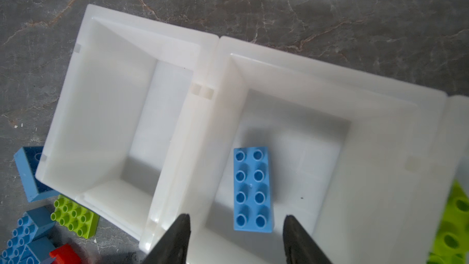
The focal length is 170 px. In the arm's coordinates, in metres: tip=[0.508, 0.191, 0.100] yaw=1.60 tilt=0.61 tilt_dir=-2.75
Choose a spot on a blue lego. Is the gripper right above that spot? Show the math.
Blue lego: at (253, 190)
Where the gripper would land: (251, 192)
Offset right in the image ≈ 0.001 m
Offset up in the image ≈ 0.002 m
Image right, in the arm's axes = (cos(yaw), sin(yaw)) = (cos(1.60), sin(1.60)) = (-0.029, 1.000)
Image up, in the arm's axes = (-sin(yaw), cos(yaw)) = (-1.000, -0.029)
Move = offset right × image right + offset up × image up = 0.001 × (-0.029, 1.000) + 0.002 × (-1.000, -0.029) = (-0.002, 0.001) m
New position = tip + move = (0.508, 0.191) + (-0.002, 0.001) = (0.506, 0.192) m
Distance to move = √((-0.002)² + 0.001²) = 0.002 m
Lined up (within 0.02 m)? 0.002 < 0.02, so yes
